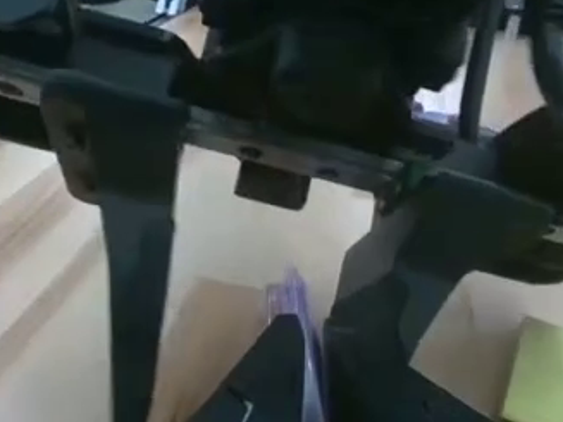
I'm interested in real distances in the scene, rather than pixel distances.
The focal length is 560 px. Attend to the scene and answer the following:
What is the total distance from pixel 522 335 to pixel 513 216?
6.4 cm

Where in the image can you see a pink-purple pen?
(295,302)

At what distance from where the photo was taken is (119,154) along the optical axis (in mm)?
119

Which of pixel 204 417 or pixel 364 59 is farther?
pixel 364 59

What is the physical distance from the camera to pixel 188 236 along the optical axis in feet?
0.665

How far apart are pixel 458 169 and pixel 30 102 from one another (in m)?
0.097

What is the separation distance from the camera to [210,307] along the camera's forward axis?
17.0 centimetres

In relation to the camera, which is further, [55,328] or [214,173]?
[214,173]

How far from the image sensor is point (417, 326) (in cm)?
13.7

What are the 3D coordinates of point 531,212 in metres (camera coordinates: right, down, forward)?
(0.053, 0.001, 0.122)

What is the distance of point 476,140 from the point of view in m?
0.133

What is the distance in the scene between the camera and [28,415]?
129 mm

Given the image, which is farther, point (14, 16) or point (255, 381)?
point (14, 16)

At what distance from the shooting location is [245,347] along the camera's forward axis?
0.515 feet

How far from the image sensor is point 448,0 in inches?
3.96

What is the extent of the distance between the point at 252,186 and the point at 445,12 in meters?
0.070

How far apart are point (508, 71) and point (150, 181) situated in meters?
0.395

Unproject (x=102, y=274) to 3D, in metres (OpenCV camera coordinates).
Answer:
(-0.058, 0.021, 0.179)
